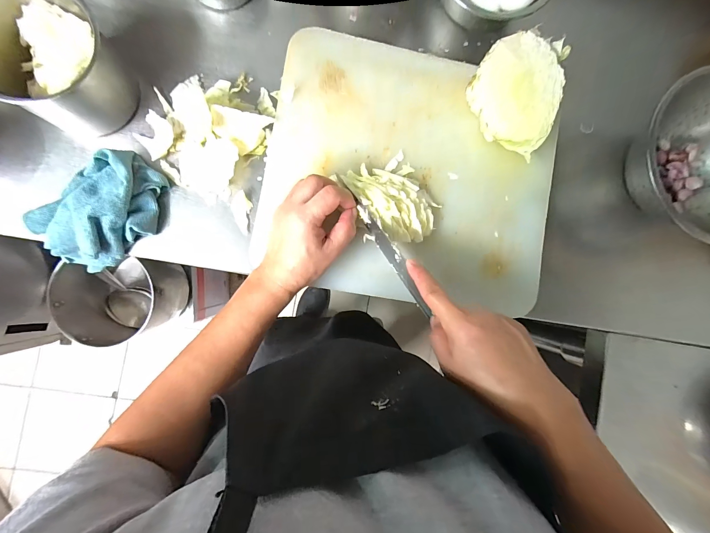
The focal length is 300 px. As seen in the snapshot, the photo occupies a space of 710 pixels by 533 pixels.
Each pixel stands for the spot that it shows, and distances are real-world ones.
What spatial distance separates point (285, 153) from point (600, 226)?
556 millimetres

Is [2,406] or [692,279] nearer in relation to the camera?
[692,279]

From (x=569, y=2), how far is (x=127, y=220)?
3.371 feet

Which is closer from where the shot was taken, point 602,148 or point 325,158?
point 325,158

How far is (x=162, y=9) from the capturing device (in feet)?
1.390

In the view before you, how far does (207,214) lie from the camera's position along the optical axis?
1.360ft

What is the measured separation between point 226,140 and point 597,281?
2.316 ft

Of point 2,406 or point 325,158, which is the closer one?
point 325,158

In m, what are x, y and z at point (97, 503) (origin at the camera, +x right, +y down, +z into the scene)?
(-0.166, 0.152, 0.195)

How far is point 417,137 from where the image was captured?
419 mm

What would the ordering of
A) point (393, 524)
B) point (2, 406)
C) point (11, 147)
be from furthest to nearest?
point (2, 406) → point (11, 147) → point (393, 524)

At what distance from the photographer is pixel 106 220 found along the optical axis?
36.4 centimetres

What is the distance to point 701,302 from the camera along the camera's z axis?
1.789 ft

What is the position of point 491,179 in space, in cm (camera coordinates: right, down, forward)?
(18.9, -12.1, 42.1)

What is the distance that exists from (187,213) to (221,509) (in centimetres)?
36.6

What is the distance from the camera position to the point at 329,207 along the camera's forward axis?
32.3cm

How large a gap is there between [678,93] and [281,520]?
62.2cm

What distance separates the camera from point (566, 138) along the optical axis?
538mm

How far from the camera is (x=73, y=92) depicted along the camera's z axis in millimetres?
332

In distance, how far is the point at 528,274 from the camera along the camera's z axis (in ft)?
1.382

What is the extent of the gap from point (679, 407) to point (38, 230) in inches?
37.74

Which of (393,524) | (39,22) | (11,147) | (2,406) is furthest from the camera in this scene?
(2,406)

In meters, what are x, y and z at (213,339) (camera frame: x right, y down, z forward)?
(-0.145, 0.074, 0.310)
